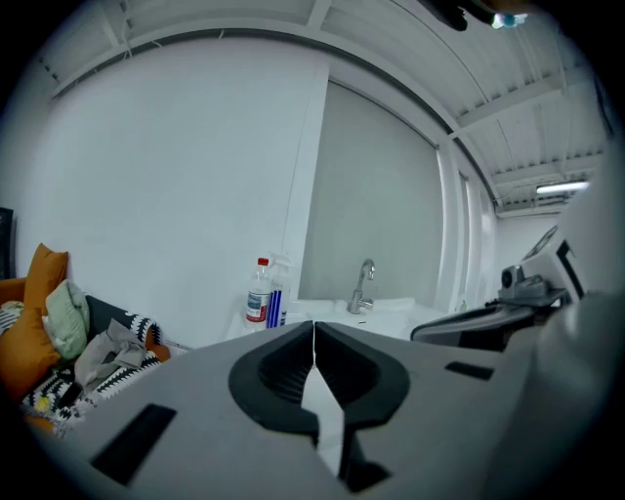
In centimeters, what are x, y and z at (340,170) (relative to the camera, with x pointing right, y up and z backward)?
(18.9, 51.9, -88.7)

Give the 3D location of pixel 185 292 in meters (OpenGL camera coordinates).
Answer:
(-0.524, -0.178, -0.489)

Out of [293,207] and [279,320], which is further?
[293,207]

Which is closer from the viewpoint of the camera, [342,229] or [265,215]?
[265,215]

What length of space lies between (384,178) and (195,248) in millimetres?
1266

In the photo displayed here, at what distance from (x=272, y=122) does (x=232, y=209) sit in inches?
19.24

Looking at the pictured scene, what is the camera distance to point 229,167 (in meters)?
0.537

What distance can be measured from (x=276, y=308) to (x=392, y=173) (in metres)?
1.261

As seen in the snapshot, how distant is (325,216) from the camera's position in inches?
33.87

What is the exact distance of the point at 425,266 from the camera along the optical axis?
3.921 feet

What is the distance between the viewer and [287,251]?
0.616 metres

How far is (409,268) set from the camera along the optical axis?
43.57 inches

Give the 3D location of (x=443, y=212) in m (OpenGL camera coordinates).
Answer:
(1.498, 0.423, -1.313)

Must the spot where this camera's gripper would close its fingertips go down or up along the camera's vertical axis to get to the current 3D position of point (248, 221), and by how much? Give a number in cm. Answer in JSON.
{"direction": "up", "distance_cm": 16.9}

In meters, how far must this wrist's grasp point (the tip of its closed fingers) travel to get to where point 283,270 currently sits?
0.333

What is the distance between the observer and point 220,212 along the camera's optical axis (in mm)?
533

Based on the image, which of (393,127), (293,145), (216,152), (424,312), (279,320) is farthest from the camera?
(393,127)

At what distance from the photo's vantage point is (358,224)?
3.053 ft

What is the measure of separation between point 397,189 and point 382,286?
784 mm

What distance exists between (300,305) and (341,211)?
0.600 m

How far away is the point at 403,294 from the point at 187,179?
1590 millimetres

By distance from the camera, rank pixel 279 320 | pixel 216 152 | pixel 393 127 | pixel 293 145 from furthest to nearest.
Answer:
pixel 393 127 → pixel 293 145 → pixel 216 152 → pixel 279 320

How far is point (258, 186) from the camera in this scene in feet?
1.892

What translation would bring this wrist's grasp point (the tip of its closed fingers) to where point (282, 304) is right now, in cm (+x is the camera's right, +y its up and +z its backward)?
(-9.3, -10.9, -30.9)

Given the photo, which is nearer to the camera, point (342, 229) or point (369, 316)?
point (369, 316)

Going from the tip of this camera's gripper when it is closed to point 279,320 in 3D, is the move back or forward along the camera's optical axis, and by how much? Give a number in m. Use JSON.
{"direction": "forward", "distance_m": 0.305}

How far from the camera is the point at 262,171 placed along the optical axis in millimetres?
580
